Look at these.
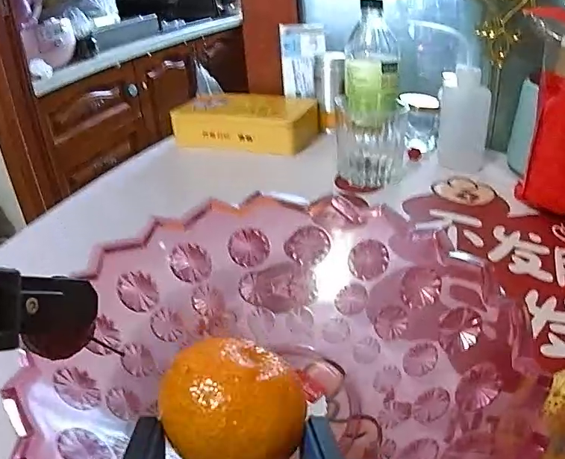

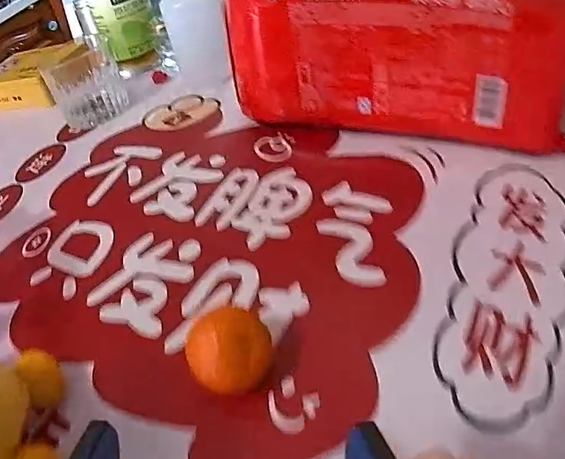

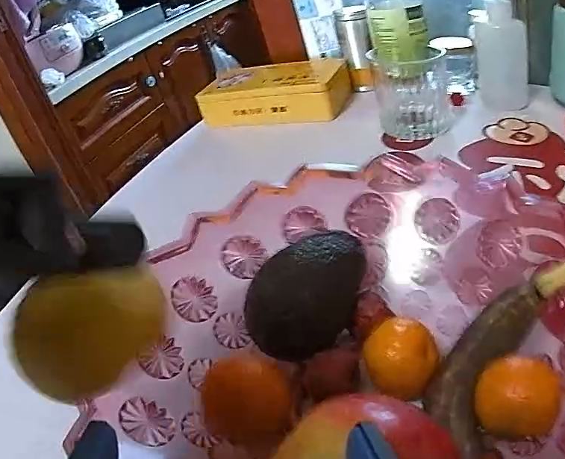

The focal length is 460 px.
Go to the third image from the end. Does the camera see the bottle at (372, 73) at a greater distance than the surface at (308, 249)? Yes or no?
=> yes
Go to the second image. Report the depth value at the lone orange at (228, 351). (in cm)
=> The distance from the camera to the lone orange at (228, 351) is 21.1 centimeters.
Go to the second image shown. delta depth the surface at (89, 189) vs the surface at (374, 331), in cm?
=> Behind the surface at (374, 331), at a greater camera distance, sits the surface at (89, 189), by 13.1 centimeters.
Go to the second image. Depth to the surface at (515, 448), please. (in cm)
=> The range from the camera to the surface at (515, 448) is 19.2 centimeters.
